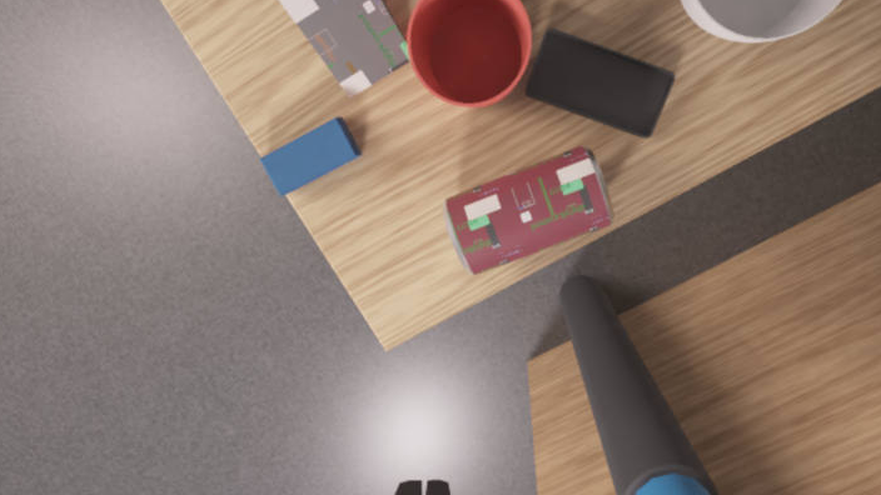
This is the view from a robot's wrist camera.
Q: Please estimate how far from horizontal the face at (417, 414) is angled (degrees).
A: 0 deg
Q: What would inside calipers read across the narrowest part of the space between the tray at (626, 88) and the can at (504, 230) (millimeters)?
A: 25 millimetres
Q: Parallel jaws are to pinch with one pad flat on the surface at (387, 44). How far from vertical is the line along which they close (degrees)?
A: 33 deg
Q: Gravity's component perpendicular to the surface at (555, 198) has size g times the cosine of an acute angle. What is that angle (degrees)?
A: 12 deg
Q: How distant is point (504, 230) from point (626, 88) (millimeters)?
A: 155 millimetres
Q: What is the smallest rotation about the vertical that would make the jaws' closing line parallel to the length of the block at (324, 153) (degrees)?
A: 26 deg
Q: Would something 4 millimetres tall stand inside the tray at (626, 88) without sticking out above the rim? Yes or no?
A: yes
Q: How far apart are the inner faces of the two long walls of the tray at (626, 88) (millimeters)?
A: 49 millimetres
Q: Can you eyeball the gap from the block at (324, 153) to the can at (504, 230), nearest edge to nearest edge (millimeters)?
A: 80 millimetres
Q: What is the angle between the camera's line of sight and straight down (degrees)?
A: 13 deg
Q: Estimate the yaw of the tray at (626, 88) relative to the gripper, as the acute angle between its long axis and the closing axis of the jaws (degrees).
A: 20 deg
